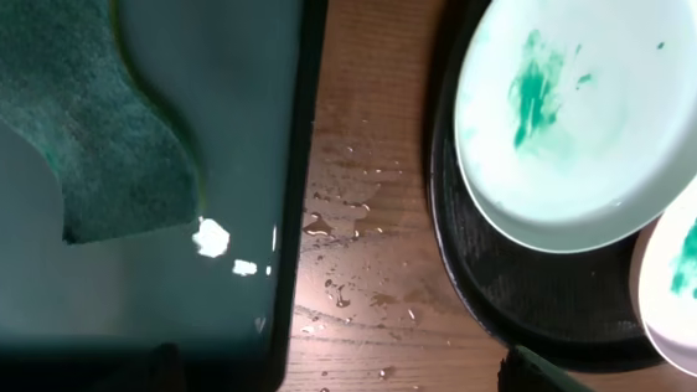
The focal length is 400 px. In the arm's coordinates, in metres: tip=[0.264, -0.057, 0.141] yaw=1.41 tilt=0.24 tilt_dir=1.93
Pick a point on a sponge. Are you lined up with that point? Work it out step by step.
Sponge: pixel (81, 124)
Where the gripper would land: (288, 199)
Offset right in the picture ≈ -0.091 m
Offset up in the picture ≈ 0.045 m
Picture right, in the arm's axes = (cos(yaw), sin(yaw)) = (cos(1.41), sin(1.41)) = (0.160, 0.987)
Picture up, in the arm's axes = (-sin(yaw), cos(yaw)) = (-0.987, 0.160)
Move = offset right · picture right + offset up · picture up = -0.091 · (0.160, 0.987) + 0.045 · (-0.987, 0.160) = (-0.059, -0.083) m
New position = tip + move = (0.264, -0.057) + (-0.059, -0.083) = (0.205, -0.140) m
Length of the move = √((-0.059)² + (-0.083)²) = 0.102 m
Lined up (within 0.02 m)? 0.102 ≥ 0.02, so no
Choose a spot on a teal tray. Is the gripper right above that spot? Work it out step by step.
Teal tray: pixel (130, 292)
Where the gripper would land: (288, 199)
Offset right in the picture ≈ -0.093 m
Offset up in the picture ≈ -0.053 m
Picture right, in the arm's axes = (cos(yaw), sin(yaw)) = (cos(1.41), sin(1.41)) = (0.160, 0.987)
Picture up, in the arm's axes = (-sin(yaw), cos(yaw)) = (-0.987, 0.160)
Move = offset right · picture right + offset up · picture up = -0.093 · (0.160, 0.987) + (-0.053) · (-0.987, 0.160) = (0.037, -0.100) m
New position = tip + move = (0.264, -0.057) + (0.037, -0.100) = (0.301, -0.157) m
Length of the move = √(0.037² + (-0.100)²) = 0.107 m
Lined up (within 0.02 m)? 0.107 ≥ 0.02, so no
